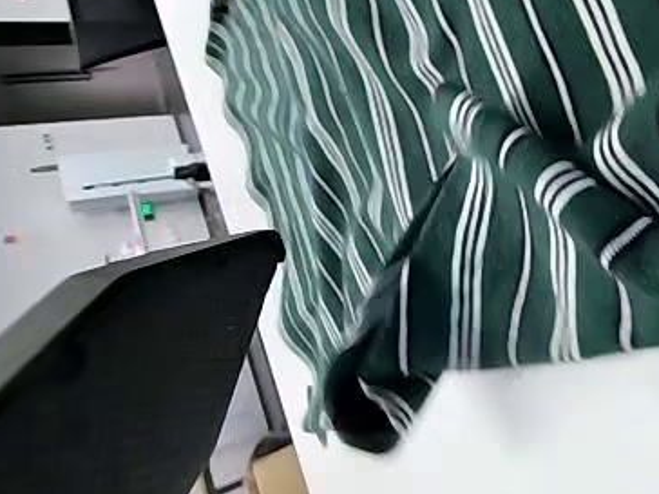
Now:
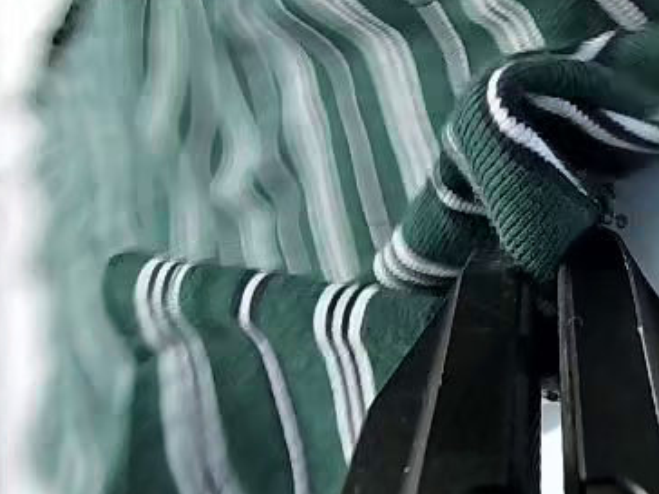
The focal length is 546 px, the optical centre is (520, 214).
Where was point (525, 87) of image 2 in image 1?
moved
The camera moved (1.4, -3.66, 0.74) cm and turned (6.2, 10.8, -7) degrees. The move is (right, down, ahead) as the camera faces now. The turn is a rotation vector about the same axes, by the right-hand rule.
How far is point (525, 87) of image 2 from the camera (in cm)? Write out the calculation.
Match in image 1: it moved, so can't triangulate
Depth by eye ≈ 7.5 cm
